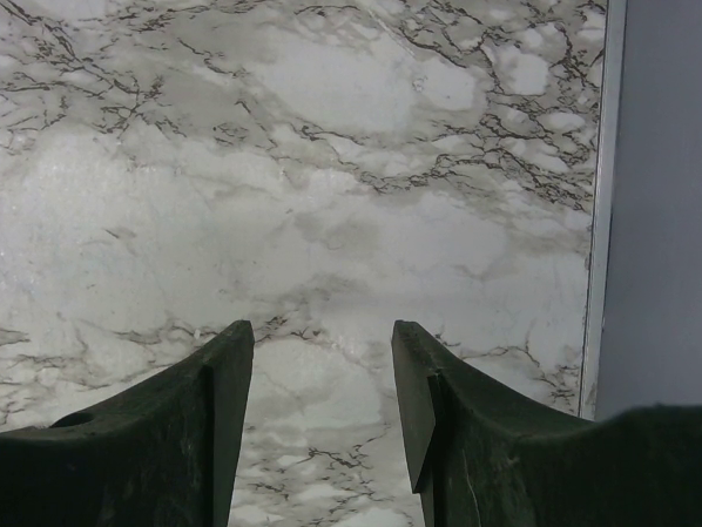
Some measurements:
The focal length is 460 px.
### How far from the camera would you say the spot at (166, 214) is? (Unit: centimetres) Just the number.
22.0

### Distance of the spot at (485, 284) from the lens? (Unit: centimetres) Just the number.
25.1

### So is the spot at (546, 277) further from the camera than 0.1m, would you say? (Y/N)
Y.

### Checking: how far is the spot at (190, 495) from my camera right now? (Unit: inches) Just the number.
3.3

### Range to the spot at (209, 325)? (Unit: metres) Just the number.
0.230

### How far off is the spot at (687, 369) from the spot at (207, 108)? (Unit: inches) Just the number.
11.1

